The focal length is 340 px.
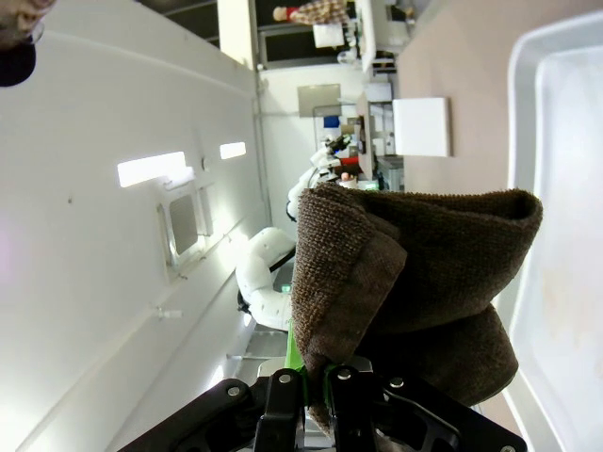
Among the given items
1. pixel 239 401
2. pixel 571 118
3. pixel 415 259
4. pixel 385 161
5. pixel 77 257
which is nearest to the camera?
pixel 239 401

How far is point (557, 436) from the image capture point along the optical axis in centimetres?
21.4

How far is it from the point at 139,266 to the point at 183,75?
6.975 feet

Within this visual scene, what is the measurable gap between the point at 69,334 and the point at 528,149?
226.1 centimetres

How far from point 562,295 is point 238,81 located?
558.3cm

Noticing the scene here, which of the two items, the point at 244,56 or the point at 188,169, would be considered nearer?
the point at 188,169

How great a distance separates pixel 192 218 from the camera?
3523mm

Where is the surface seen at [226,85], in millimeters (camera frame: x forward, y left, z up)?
(4602, 1093, 2179)

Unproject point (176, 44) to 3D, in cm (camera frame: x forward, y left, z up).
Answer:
(312.6, 134.1, 204.0)

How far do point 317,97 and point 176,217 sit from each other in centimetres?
369.4

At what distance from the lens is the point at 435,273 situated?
4.66 inches

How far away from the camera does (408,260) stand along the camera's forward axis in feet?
0.391

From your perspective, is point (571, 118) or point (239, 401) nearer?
point (239, 401)

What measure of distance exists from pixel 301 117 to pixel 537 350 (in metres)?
5.960

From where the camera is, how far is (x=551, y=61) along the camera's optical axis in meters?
0.220

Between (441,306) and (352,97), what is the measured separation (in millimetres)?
6098

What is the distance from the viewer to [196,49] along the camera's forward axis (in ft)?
11.884

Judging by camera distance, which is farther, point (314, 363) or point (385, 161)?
point (385, 161)

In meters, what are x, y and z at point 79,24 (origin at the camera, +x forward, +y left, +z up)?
(1.672, 1.517, 1.435)

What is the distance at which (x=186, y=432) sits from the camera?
8.2cm

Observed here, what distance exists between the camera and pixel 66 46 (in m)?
1.599

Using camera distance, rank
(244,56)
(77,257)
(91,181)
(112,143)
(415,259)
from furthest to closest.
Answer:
1. (244,56)
2. (112,143)
3. (91,181)
4. (77,257)
5. (415,259)

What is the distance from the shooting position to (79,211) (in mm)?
1880
